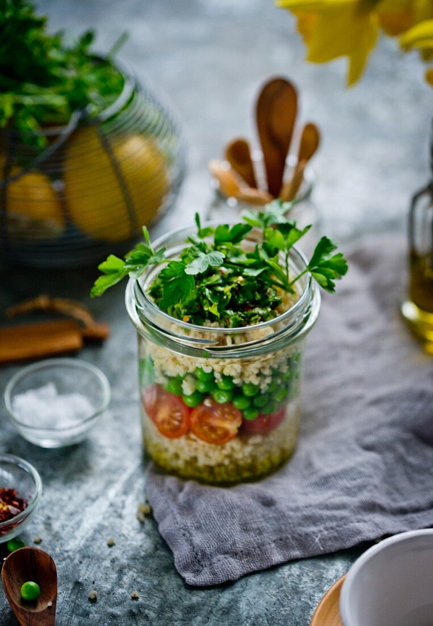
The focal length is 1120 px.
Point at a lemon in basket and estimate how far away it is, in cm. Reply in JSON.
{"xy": [113, 183], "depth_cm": 70.3}
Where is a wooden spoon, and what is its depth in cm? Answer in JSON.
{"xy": [276, 128], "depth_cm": 71.2}
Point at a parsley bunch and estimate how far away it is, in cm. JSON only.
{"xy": [227, 270], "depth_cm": 58.3}
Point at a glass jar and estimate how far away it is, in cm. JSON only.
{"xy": [221, 383], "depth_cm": 56.7}
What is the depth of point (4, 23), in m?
0.686
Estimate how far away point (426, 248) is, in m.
0.687
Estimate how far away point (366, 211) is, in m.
0.787
